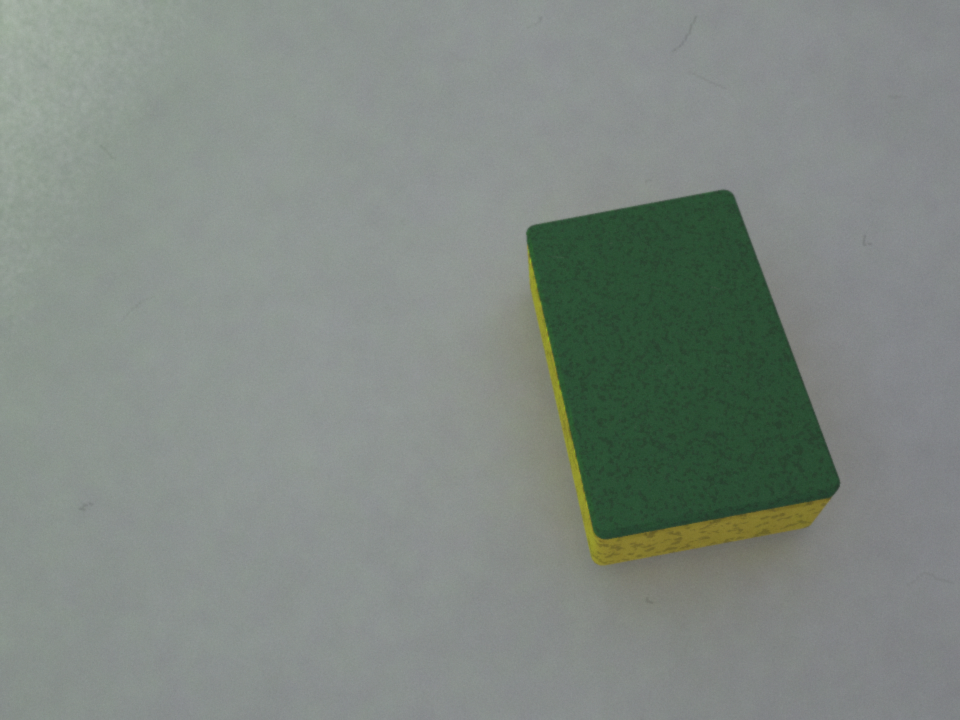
As for the spot at pixel column 901, row 99 and the spot at pixel column 554, row 224, the farther away is the spot at pixel column 901, row 99.
The sponge at column 674, row 380 appears at a camera distance of 0.255m.
The spot at pixel column 681, row 190 is more remote from the camera than the spot at pixel column 701, row 202 by 0.043m.
Seen from the camera, the spot at pixel column 593, row 465 lies at a depth of 0.245m.
Measured from the camera, the farther of the spot at pixel column 203, row 157 and the spot at pixel column 817, row 445 is the spot at pixel column 203, row 157.
